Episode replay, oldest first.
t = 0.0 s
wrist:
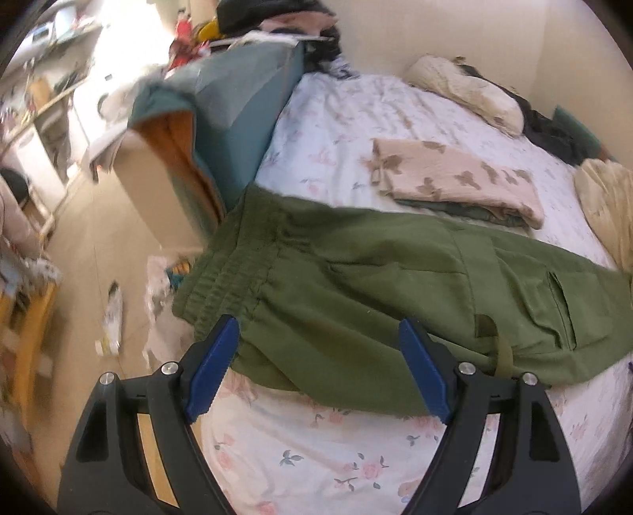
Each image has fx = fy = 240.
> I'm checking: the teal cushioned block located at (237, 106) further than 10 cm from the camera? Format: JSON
{"answer": true}
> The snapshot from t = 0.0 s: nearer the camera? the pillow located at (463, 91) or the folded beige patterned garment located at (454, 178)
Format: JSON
{"answer": "folded beige patterned garment"}
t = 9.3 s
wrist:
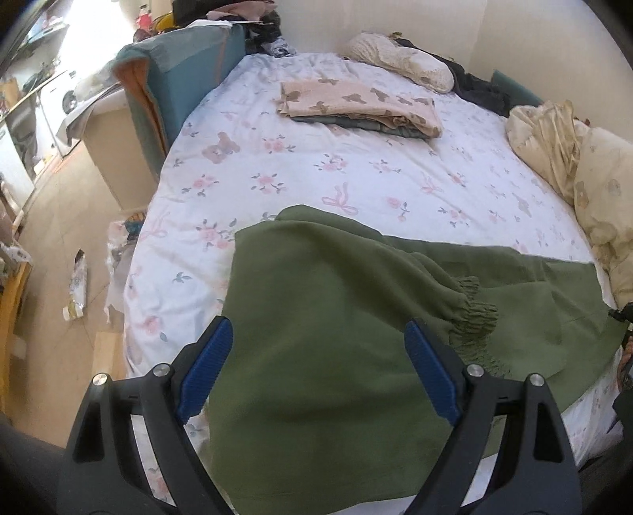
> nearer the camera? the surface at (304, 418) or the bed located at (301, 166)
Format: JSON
{"answer": "surface at (304, 418)"}
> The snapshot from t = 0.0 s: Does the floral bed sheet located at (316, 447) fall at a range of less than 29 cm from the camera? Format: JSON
{"answer": true}
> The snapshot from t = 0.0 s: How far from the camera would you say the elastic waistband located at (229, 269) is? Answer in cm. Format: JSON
{"answer_cm": 23.8}
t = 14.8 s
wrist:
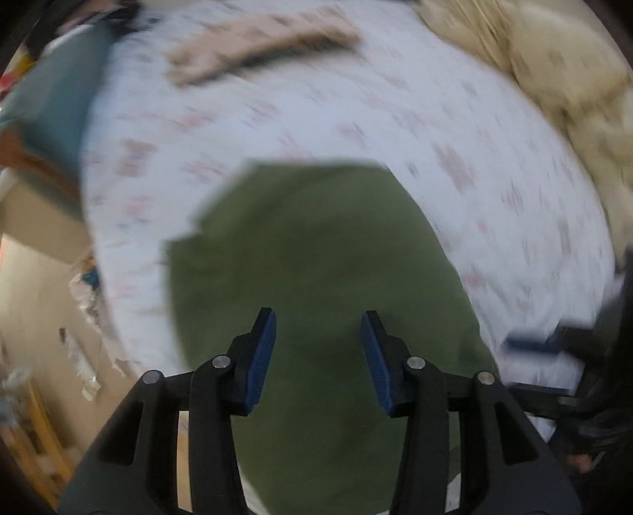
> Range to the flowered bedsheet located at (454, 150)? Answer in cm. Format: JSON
{"answer_cm": 28.0}
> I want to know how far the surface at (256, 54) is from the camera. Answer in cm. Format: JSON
{"answer_cm": 27.2}
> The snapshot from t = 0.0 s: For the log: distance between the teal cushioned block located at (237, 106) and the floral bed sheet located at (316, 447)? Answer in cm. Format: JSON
{"answer_cm": 33.8}
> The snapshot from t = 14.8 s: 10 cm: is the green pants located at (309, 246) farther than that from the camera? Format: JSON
{"answer": true}
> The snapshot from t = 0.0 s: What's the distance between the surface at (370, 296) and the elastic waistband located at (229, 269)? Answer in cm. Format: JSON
{"answer_cm": 14.4}
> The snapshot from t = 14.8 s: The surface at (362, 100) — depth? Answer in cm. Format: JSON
{"answer_cm": 29.8}
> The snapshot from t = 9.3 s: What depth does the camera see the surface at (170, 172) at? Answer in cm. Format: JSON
{"answer_cm": 31.2}
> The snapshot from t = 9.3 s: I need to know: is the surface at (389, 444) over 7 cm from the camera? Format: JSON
{"answer": true}
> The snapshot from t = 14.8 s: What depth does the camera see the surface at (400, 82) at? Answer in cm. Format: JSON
{"answer_cm": 31.8}
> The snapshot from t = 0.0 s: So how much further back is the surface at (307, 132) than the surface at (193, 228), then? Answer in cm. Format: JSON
{"answer_cm": 15.6}
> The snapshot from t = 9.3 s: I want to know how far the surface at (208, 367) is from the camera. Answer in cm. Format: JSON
{"answer_cm": 8.5}
